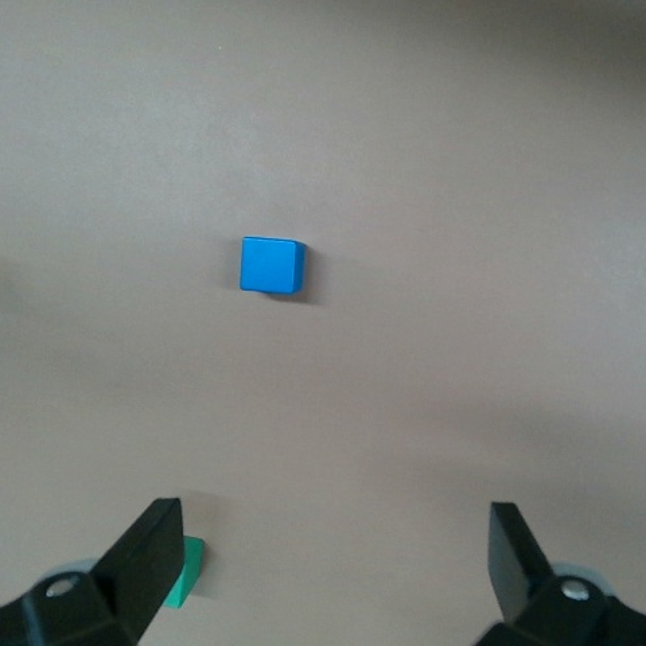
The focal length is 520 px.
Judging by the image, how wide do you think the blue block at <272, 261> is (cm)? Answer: The blue block at <272, 261> is roughly 5.6cm across.
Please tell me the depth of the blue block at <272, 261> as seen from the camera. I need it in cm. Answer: Looking through the camera, the blue block at <272, 261> is about 47.2cm away.
